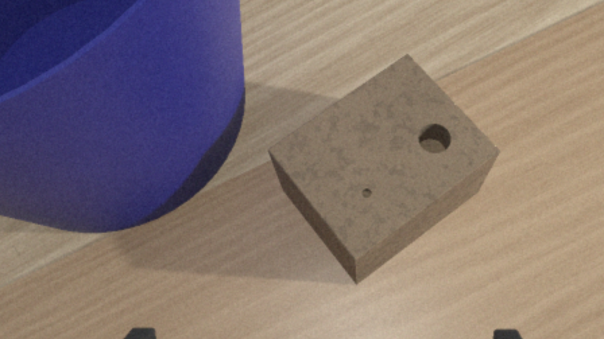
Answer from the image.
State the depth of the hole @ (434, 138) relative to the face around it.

Approx. 0.016 m

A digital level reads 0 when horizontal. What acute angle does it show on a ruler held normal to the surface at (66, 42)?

Approx. 90 deg

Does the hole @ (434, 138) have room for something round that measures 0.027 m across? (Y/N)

N

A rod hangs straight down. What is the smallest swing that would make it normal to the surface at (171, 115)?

Approx. 81 deg

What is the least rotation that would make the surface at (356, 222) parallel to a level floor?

Approx. 0 deg

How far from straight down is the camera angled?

Approx. 23 deg

